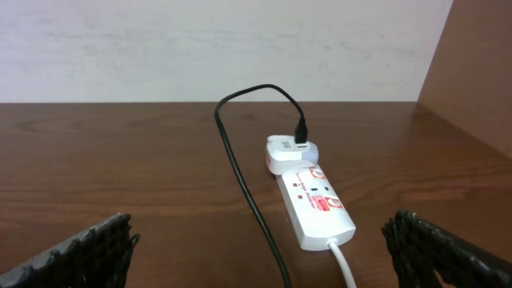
**Give me the fingertip distance to the white adapter at x=288, y=152.
[A] 25.3 cm
[B] 12.1 cm**
A

